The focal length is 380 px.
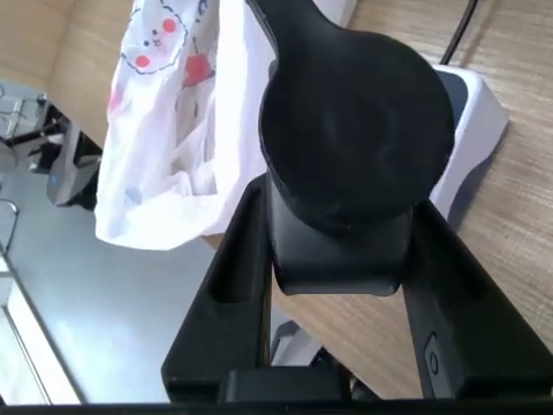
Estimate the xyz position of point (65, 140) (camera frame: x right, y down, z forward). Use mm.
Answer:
(-972, -312, 1786)

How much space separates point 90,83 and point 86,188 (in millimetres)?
1404

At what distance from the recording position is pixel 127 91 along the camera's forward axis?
33.3 cm

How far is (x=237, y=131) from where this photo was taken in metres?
0.247

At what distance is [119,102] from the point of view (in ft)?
1.097

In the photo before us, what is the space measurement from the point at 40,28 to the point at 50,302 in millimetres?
1935

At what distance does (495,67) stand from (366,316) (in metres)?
0.170

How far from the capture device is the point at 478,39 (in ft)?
0.724

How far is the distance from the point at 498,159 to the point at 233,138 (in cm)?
16.0

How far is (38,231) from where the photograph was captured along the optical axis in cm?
240.7

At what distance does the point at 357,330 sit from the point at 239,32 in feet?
0.673

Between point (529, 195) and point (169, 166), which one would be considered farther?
point (169, 166)

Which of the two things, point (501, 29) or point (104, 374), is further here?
point (104, 374)

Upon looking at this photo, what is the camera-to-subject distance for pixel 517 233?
0.193m

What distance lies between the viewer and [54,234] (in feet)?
7.419

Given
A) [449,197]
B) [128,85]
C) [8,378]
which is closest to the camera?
[449,197]

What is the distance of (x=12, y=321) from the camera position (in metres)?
2.320

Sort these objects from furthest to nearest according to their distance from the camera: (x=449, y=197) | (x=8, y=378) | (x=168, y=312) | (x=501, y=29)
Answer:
(x=8, y=378)
(x=168, y=312)
(x=501, y=29)
(x=449, y=197)

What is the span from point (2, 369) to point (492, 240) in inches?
107.83

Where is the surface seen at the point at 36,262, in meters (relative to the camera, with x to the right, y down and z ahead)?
(-1.447, 0.330, 2.351)

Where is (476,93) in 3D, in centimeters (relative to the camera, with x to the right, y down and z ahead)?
(8.6, -4.9, 15.6)

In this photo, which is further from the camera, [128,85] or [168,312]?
[168,312]

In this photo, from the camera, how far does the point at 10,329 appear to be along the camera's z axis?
225.0 cm
